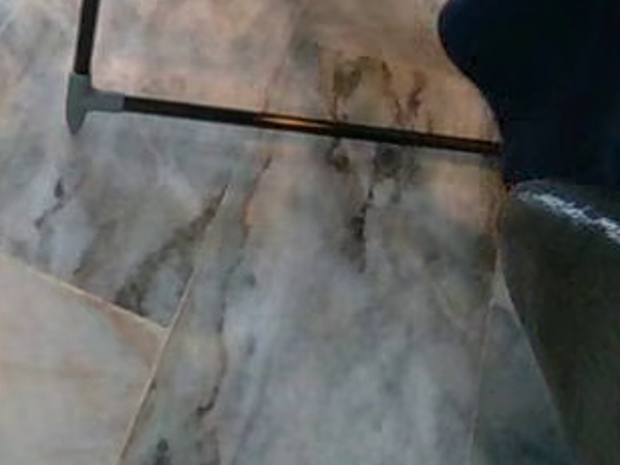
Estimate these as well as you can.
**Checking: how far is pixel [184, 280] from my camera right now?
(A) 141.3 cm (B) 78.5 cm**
B

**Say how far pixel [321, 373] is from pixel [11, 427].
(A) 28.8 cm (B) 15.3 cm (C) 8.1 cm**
A

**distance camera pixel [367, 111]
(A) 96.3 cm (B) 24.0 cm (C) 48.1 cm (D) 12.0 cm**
A

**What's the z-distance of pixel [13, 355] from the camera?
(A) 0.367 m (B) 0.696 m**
B

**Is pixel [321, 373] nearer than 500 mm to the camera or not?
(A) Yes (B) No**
B

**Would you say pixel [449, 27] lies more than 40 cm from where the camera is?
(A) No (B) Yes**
B

